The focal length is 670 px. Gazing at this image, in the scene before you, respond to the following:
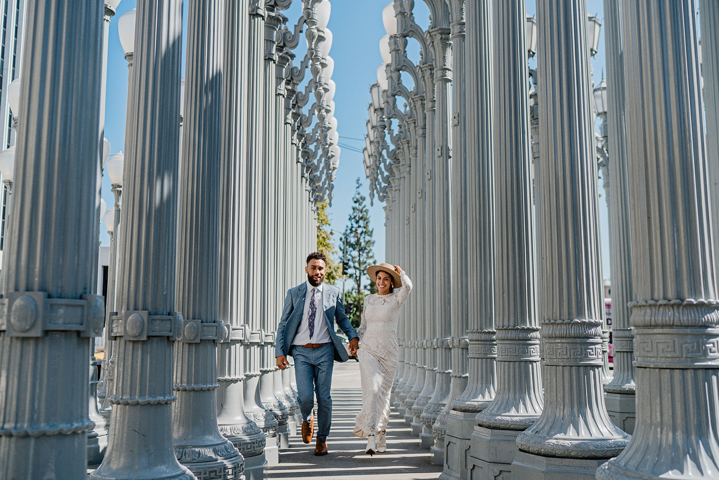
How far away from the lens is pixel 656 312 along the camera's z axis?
3990 mm

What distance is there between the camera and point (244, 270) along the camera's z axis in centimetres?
795

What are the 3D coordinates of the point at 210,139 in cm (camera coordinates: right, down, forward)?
(-146, -98, 655)

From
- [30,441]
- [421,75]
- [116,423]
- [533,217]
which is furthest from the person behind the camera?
[421,75]

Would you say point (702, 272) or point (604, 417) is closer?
point (702, 272)

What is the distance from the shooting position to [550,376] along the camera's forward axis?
220 inches

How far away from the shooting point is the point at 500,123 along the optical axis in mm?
7242

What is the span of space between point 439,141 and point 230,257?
6.63 m

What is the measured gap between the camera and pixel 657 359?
393 centimetres

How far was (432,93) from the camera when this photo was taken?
15.4 m

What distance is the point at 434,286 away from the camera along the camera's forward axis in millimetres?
14234

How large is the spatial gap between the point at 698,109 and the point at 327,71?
1447 cm

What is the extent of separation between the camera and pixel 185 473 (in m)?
4.84

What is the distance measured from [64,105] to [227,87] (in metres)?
4.49

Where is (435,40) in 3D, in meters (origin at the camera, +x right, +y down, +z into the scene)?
(1.47, -3.84, 12.94)

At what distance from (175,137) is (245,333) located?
3.40 metres

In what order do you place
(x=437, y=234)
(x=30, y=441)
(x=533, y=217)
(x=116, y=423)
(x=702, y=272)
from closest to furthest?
(x=30, y=441), (x=702, y=272), (x=116, y=423), (x=533, y=217), (x=437, y=234)

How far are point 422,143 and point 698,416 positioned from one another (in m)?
14.9

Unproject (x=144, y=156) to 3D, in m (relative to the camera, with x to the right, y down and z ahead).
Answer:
(-1.65, -0.64, 5.15)

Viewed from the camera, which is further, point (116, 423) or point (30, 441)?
point (116, 423)

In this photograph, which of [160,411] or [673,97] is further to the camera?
[160,411]

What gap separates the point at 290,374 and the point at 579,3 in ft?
43.5

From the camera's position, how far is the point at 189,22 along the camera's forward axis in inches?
255
